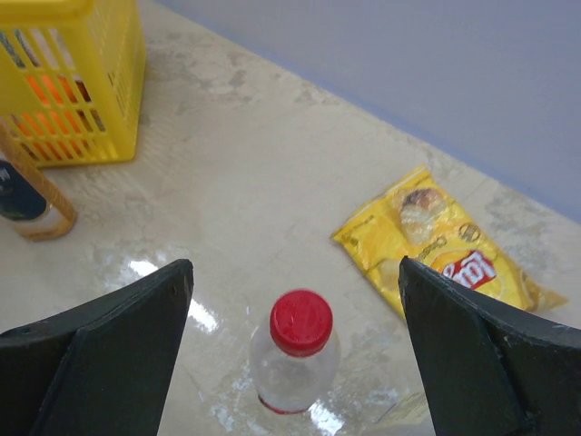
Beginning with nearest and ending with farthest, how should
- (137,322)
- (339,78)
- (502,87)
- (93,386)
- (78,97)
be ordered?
(93,386) < (137,322) < (78,97) < (502,87) < (339,78)

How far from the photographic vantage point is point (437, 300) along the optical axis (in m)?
0.108

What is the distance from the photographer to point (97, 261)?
429 millimetres

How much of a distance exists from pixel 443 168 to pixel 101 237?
0.488 metres

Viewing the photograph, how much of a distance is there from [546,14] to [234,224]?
42.3cm

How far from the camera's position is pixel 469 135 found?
1.711 ft

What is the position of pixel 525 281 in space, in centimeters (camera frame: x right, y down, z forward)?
(25.3, 6.4, 39.3)

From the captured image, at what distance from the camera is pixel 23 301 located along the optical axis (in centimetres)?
39.9

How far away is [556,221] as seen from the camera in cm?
50.1

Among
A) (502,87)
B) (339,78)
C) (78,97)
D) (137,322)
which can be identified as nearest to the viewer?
(137,322)

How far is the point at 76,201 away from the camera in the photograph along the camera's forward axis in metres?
0.471

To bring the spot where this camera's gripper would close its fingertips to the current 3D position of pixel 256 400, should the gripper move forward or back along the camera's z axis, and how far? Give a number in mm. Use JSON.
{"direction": "forward", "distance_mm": 212}

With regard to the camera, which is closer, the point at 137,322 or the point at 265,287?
the point at 137,322

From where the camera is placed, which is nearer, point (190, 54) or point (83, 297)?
point (83, 297)

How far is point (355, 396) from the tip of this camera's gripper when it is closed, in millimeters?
279

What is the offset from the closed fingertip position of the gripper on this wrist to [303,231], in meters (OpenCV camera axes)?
(0.009, -0.008, 0.318)

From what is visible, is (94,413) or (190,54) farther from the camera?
(190,54)

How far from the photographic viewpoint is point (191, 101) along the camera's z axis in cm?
58.5

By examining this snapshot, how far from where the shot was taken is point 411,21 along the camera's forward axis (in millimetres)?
465

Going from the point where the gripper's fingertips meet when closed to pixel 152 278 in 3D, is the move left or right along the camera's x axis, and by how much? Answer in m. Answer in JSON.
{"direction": "left", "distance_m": 0.046}

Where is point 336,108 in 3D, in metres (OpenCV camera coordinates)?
(0.064, -0.191, 0.594)

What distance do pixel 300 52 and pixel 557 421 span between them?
2.109 ft

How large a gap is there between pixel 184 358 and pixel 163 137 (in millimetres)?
329

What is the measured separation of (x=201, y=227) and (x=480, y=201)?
0.393 meters

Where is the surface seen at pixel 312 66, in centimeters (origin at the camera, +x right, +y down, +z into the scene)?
(2.6, -27.1, 61.7)

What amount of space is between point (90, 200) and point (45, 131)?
0.097 meters

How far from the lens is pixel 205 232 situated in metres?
0.459
